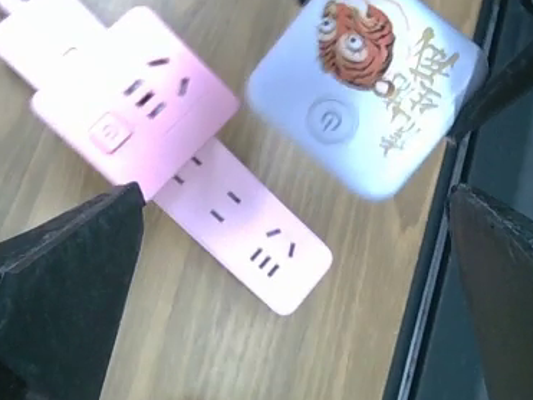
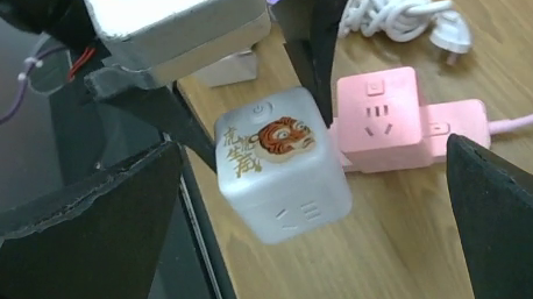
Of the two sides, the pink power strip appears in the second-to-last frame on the left.
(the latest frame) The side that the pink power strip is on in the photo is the right.
